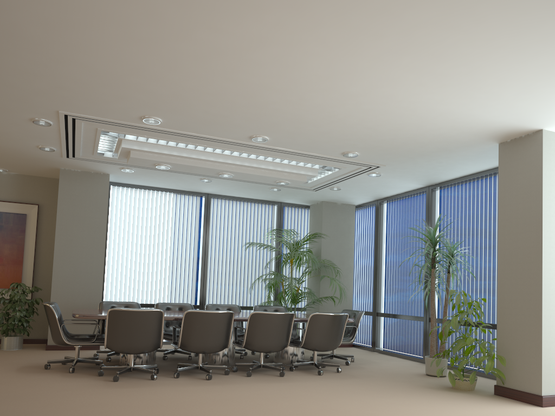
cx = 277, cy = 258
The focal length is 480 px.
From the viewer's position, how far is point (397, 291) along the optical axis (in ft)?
29.9

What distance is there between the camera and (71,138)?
634cm

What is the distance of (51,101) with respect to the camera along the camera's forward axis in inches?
200

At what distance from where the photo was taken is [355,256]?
1055 centimetres

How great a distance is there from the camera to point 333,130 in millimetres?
5651

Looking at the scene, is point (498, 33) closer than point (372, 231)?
Yes

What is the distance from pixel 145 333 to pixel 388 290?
522 centimetres

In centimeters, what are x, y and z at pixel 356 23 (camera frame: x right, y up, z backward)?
(56, 167, -338)

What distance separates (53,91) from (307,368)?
485 cm

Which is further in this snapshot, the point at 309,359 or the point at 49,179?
the point at 49,179

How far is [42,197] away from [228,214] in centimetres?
350

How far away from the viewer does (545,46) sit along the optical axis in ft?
11.8

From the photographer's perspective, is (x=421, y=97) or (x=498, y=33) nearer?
(x=498, y=33)

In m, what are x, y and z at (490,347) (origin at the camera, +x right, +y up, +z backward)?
(2.54, -1.06, -5.69)

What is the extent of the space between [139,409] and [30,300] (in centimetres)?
461

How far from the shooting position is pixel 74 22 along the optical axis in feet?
11.6

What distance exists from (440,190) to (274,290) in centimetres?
384

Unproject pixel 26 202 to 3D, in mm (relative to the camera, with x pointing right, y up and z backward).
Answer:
(-4544, 1013, -8646)

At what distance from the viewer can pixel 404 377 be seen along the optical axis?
21.6 ft

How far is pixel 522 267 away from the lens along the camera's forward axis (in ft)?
17.9

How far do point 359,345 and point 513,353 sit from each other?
15.3 ft

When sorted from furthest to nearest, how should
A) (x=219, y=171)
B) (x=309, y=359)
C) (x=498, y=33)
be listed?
(x=309, y=359) → (x=219, y=171) → (x=498, y=33)

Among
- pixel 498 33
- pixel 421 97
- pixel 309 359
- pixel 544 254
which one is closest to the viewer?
pixel 498 33
